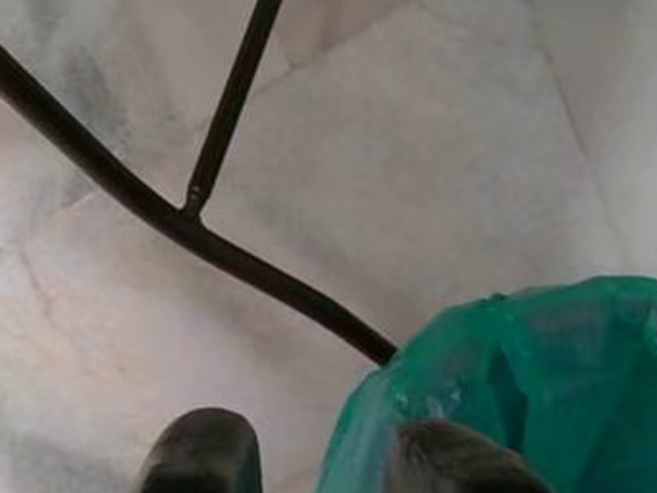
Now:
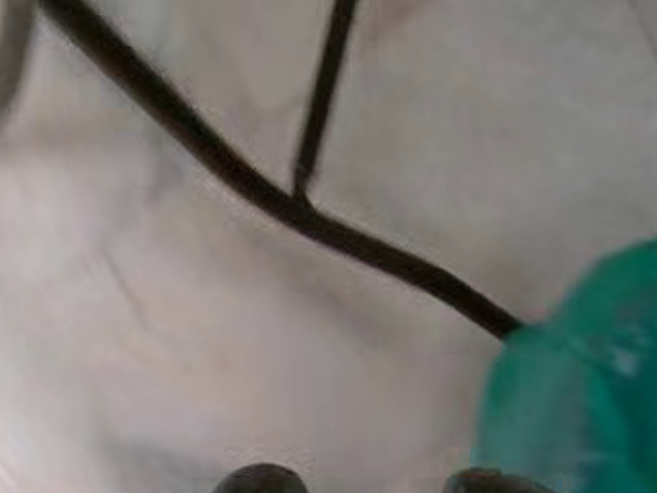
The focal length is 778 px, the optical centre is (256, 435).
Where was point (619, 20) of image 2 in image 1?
[537, 74]
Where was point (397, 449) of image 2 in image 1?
[281, 467]
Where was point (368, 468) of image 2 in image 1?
hidden
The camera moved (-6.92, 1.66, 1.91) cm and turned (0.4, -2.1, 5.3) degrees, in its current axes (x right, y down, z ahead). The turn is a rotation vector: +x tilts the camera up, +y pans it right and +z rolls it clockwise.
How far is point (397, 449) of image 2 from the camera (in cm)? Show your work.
In image 1: (281, 467)
Lens distortion: small
With the camera's turn undone = (281, 467) rotated by (-0.4, 2.1, -5.3) degrees = (313, 469)
Shift in x = 313 - 397 = -84 px
Pixels from centre = 313 - 256 = 57 px
Depth = (focal length · move right - pixels from centre · move ahead) / shift = (778 · (-6.92) - 57 · 1.91) / (-84) = (-5383.76 - 108.87) / (-84) = -5492.63 / (-84) = 65.4 cm
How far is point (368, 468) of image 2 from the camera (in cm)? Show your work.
In image 1: hidden, so can't triangulate
Depth by eye ≈ 64.3 cm
